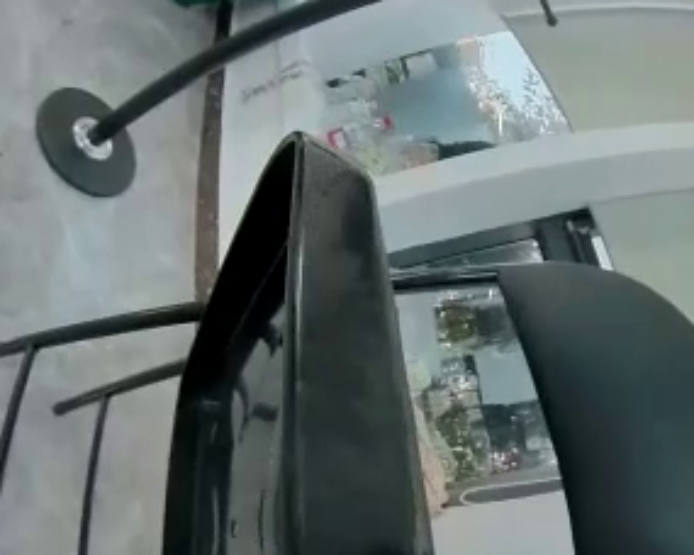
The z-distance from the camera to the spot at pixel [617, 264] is eight hundred eighty-one millimetres.
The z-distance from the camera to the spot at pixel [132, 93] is one thousand thirty-three millimetres.
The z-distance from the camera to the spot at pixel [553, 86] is one thousand one hundred two millimetres.
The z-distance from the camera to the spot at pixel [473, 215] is one thousand fourteen millimetres.
